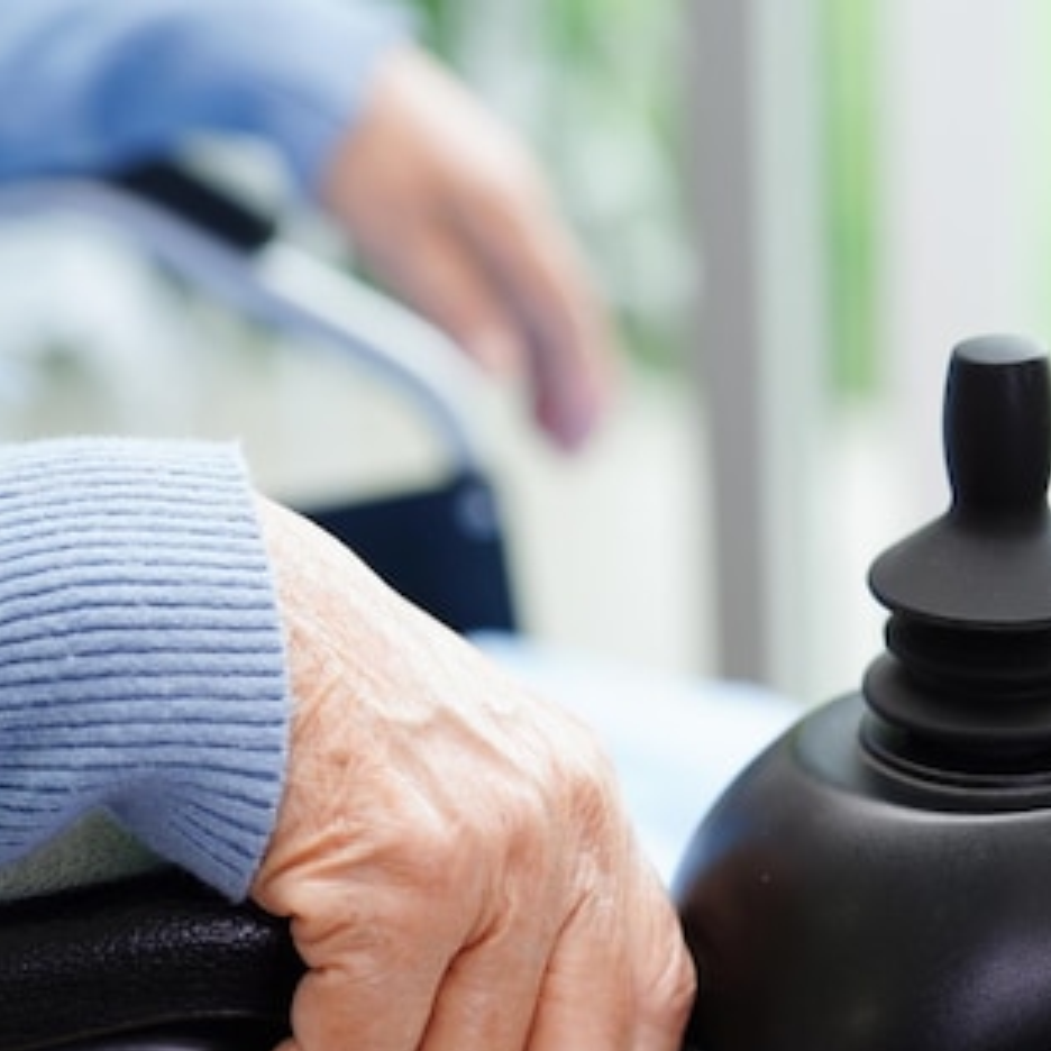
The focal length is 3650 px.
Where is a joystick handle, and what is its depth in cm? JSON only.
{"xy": [998, 601], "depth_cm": 57.6}
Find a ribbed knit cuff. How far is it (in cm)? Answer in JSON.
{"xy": [28, 658], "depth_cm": 56.1}
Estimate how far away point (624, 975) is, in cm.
60.3
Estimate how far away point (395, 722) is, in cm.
58.8
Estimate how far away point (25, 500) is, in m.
0.574
